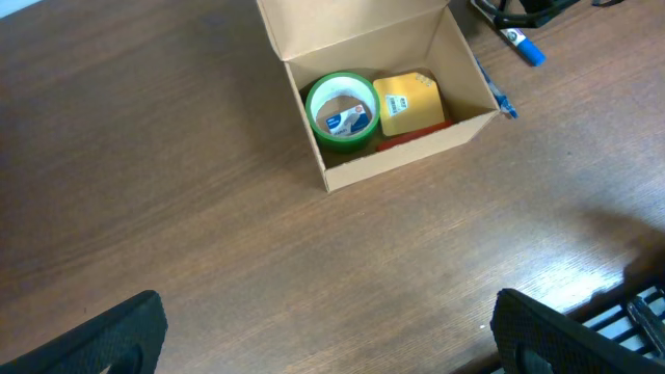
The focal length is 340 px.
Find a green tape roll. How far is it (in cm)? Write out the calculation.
Position in the image: (338, 84)
Opposite edges: (342, 73), (342, 152)
Size in the image = 152 - 73 = 79 px
Physical size: about 9.6 cm
Depth = focal length * physical size / size in the image = 340 * 9.6 / 79 = 41.3 cm
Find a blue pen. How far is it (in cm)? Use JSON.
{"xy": [530, 51], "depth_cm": 44.4}
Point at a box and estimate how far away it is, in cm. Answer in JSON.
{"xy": [372, 37], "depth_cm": 37.6}
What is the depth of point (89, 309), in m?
0.418
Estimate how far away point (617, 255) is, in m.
0.399
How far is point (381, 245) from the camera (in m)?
0.415
